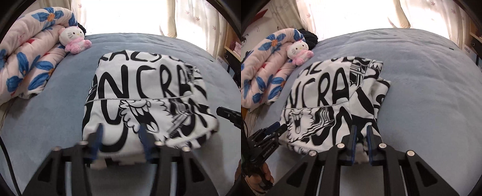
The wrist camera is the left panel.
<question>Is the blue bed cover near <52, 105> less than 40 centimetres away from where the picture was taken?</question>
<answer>Yep</answer>
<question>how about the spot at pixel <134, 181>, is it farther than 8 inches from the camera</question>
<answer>Nope</answer>
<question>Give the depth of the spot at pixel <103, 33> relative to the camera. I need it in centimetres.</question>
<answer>That's 78.4 centimetres.</answer>
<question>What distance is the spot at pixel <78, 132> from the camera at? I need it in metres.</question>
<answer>The camera is 0.154 metres from the spot at pixel <78, 132>.</answer>
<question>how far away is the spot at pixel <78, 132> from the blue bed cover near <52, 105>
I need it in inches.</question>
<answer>Just about 4.9 inches.</answer>
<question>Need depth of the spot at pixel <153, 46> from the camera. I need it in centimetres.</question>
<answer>I'd estimate 42.3 centimetres.</answer>
